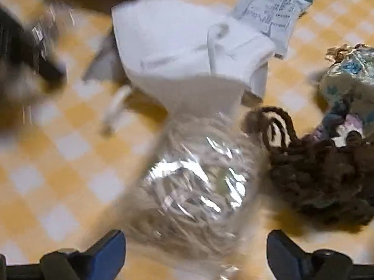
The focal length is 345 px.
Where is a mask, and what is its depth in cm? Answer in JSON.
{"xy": [186, 47], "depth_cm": 26.0}
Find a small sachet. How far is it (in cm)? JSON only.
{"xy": [275, 11], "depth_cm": 31.8}
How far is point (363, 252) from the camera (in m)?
0.21
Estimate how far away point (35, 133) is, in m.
0.23
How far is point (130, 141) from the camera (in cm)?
23.5
